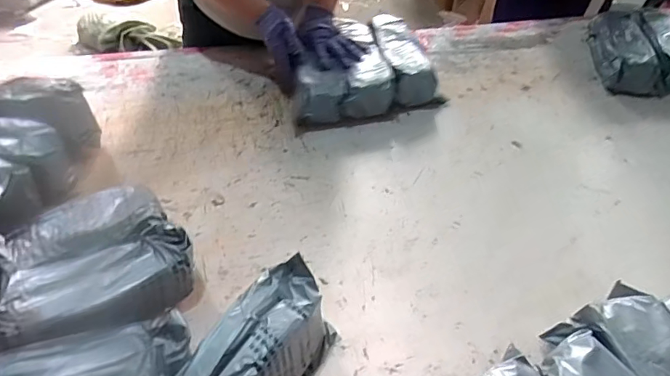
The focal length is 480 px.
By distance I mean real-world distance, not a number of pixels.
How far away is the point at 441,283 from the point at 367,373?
7.27 inches

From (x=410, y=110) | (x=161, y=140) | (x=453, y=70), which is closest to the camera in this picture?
(x=161, y=140)

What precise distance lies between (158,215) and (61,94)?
0.31 m

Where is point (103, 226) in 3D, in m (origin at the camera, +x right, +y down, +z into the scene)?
(-0.313, 0.052, 0.658)

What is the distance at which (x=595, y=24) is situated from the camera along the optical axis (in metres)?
1.21

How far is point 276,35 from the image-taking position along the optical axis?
956 millimetres

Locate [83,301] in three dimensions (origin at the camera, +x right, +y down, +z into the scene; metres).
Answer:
(-0.296, 0.134, 0.574)

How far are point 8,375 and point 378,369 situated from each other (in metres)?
0.42

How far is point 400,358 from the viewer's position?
25.28 inches

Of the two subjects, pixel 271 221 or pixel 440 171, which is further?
pixel 440 171

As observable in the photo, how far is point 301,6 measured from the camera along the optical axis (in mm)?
1051

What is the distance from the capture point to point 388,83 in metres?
0.95

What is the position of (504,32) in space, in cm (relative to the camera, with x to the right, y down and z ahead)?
(44.1, -40.5, 125.2)

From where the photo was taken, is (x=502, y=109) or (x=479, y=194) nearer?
(x=479, y=194)

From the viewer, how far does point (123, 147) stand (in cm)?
87.8

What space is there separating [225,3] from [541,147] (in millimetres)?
718

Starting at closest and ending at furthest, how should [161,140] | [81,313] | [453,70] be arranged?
[81,313], [161,140], [453,70]

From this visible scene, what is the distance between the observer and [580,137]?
39.13 inches

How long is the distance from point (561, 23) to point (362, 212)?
2.809 feet

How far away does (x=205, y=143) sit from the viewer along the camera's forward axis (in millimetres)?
910

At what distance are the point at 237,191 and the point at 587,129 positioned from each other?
0.72 m

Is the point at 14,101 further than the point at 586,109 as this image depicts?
No

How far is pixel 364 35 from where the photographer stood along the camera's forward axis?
1.05 m
